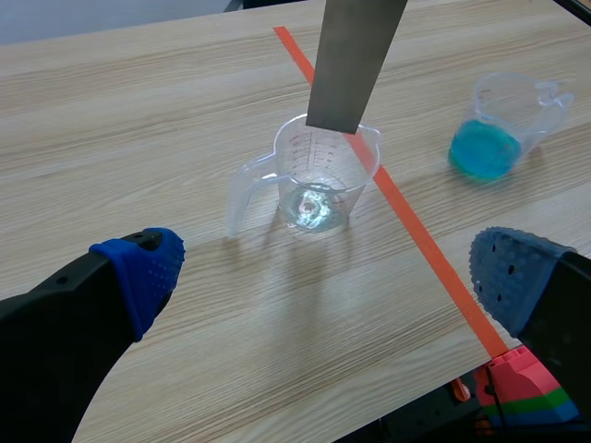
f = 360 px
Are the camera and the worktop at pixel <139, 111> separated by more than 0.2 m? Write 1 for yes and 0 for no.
1
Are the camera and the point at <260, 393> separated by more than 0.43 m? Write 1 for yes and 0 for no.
0
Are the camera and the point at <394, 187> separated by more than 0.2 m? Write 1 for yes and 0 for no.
1
